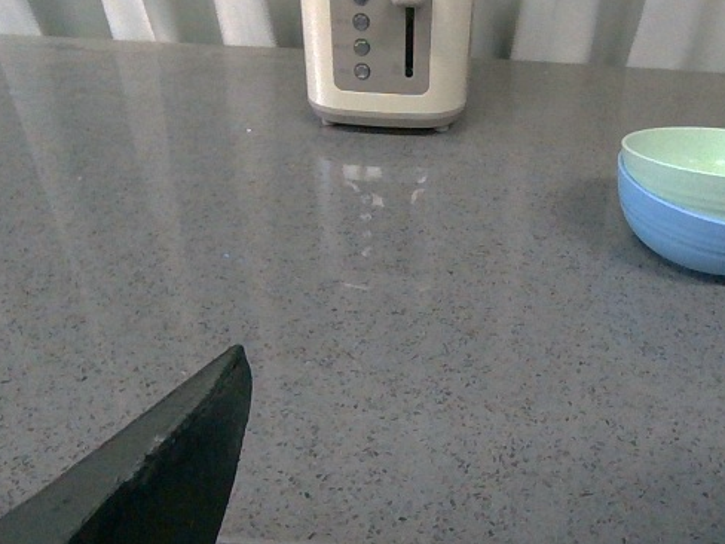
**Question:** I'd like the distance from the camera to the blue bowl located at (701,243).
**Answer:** 0.35 metres

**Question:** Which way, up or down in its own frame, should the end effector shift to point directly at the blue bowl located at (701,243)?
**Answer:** down

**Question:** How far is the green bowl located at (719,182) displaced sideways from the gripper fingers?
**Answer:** 0.15 metres right

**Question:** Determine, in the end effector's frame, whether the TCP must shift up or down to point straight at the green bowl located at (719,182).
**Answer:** down

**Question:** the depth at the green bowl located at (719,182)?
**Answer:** 0.32 metres

